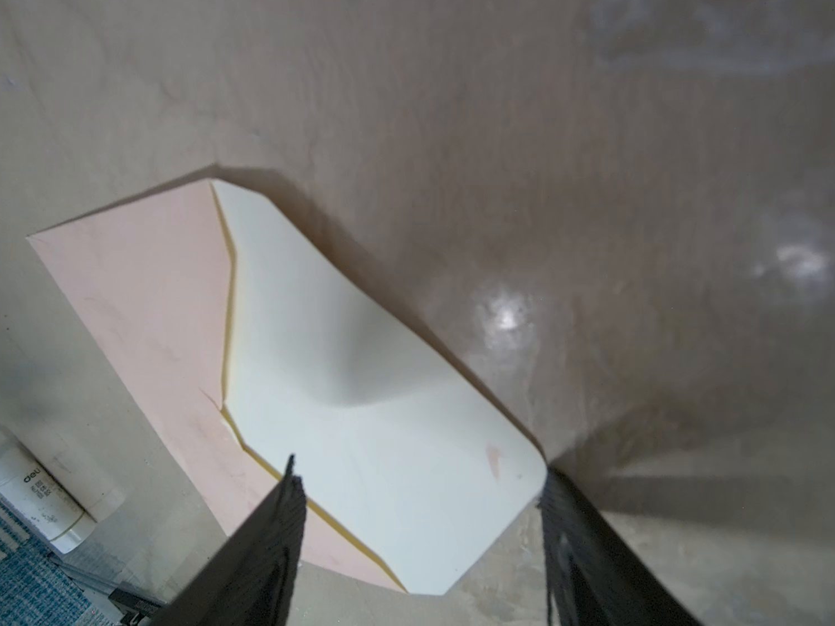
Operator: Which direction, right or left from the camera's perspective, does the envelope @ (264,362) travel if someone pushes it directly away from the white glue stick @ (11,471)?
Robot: Right.
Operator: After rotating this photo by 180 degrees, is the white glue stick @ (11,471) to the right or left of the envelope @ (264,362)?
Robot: Right.
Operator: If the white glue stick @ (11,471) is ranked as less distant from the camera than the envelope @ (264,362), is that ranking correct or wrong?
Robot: Wrong.
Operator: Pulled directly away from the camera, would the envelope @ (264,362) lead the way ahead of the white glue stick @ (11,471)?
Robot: No.
